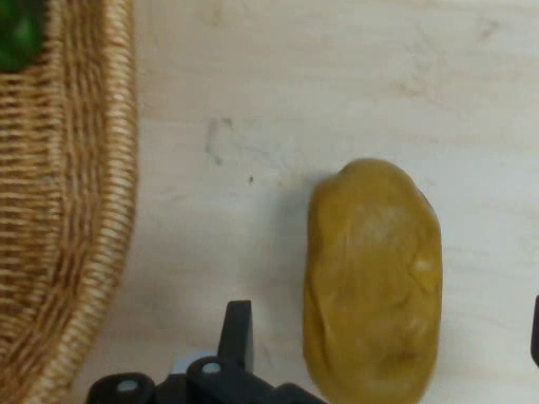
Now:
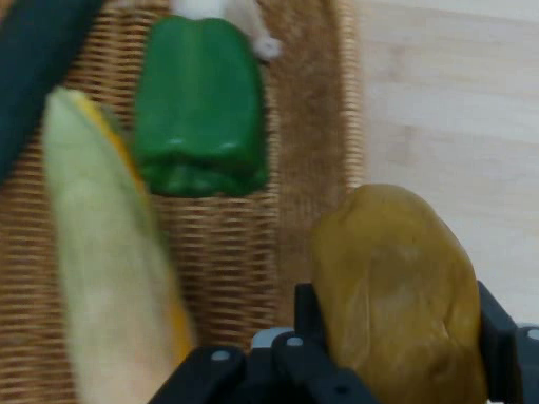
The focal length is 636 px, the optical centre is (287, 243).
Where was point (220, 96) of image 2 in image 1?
out of view
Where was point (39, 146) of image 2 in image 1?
out of view
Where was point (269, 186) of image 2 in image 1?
[50, 57]
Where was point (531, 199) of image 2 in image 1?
[359, 56]
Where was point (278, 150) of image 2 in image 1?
[59, 13]
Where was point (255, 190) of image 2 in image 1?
[28, 60]
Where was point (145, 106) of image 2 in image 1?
out of view
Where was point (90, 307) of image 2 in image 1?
out of view
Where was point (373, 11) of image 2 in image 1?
out of view
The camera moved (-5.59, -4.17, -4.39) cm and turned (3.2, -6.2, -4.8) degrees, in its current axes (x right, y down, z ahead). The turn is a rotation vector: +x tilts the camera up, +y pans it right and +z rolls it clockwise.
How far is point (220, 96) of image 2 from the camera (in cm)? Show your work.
In image 1: out of view, so can't triangulate
Depth ≈ 28.2 cm
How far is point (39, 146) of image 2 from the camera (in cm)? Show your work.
In image 1: out of view, so can't triangulate
Depth ≈ 34.0 cm
